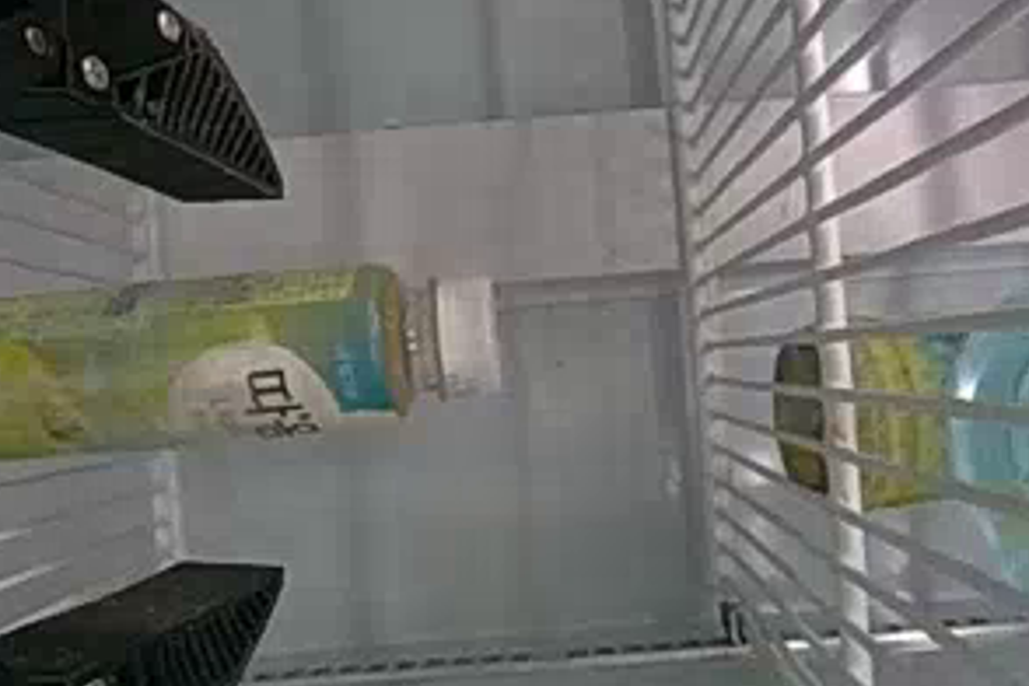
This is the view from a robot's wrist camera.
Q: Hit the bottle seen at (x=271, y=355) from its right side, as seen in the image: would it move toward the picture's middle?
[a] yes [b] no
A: b
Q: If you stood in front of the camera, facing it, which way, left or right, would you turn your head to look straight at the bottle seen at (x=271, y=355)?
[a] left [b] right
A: b
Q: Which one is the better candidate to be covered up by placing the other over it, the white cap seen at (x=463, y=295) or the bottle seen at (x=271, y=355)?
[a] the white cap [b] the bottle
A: a
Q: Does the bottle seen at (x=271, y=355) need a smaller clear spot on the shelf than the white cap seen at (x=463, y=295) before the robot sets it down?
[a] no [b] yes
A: a
